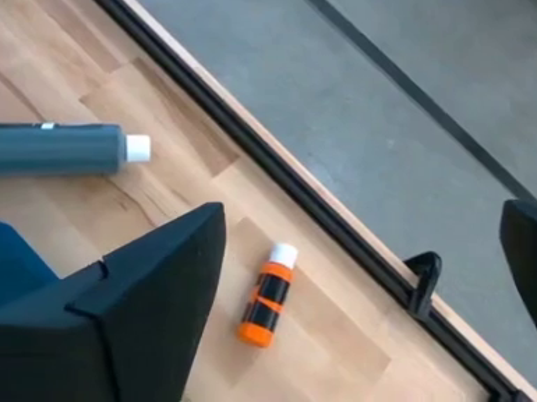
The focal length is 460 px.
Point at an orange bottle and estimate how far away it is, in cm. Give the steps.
Pixel: (265, 298)
Edge pixels: (253, 343), (284, 243)
Size in the image = √((284 − 253)² + (343 − 243)²) = 105 px
True size ≈ 10.0 cm
Distance from the camera = focal length × true size ÷ size in the image = 460 × 10.0 ÷ 105 = 43.8 cm
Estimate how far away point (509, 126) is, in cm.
203.0
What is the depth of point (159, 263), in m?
0.07
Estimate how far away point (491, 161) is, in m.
1.89
